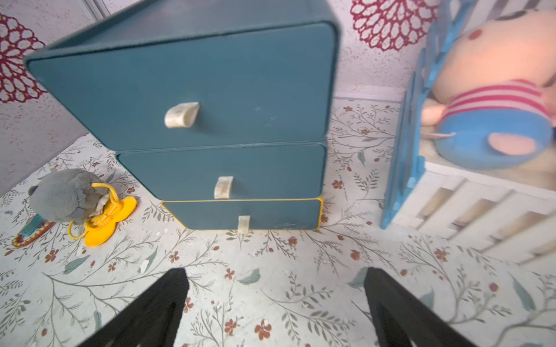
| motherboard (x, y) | Motherboard not visible |
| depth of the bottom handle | 9.2 inches |
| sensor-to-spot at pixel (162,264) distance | 10.4 inches |
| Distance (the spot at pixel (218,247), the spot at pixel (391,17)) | 19.1 inches |
